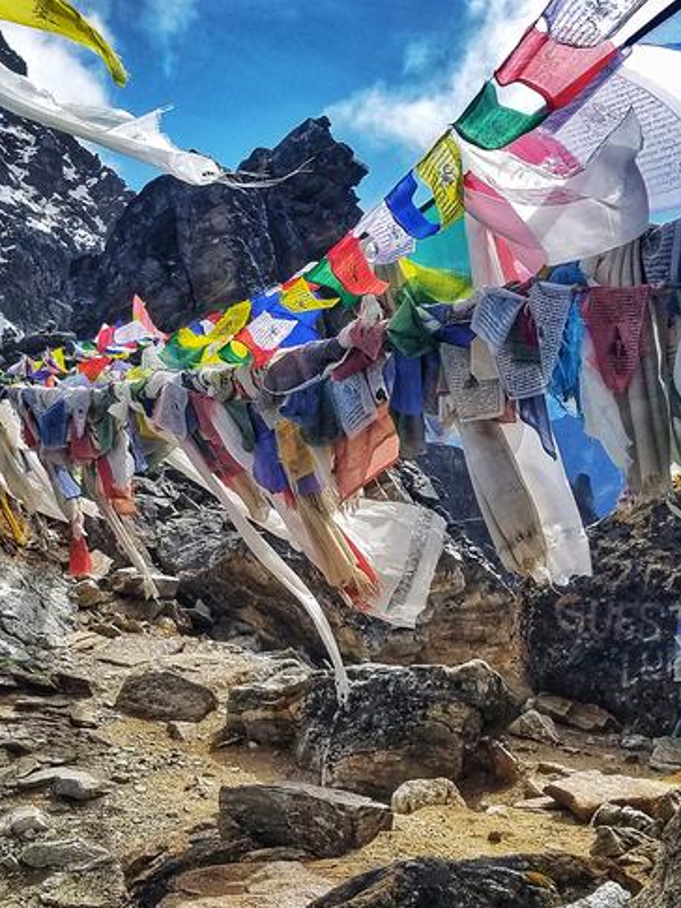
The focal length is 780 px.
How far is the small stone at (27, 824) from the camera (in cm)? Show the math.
Edges: (0, 824), (48, 820)
True size ≈ 29.7 cm
Apparent size = √((48 - 0)² + (824 - 820)²) = 48 px
Distance = focal length × true size / apparent size = 780 × 29.7 / 48 = 482.6 cm
